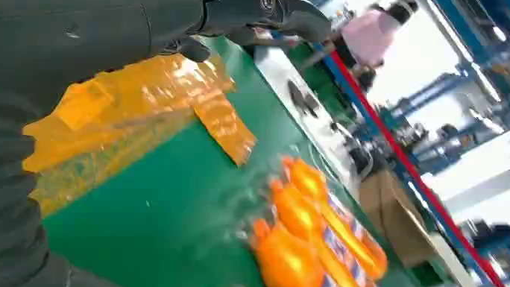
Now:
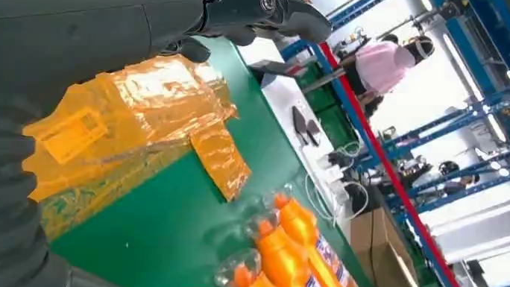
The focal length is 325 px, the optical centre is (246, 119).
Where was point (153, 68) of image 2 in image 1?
hidden
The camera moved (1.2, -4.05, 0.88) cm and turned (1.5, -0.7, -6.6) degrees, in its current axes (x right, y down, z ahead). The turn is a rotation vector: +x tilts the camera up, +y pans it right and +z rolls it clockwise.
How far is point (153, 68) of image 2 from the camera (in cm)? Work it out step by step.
Same point in image 1: hidden, so can't triangulate
Depth ≈ 49.2 cm
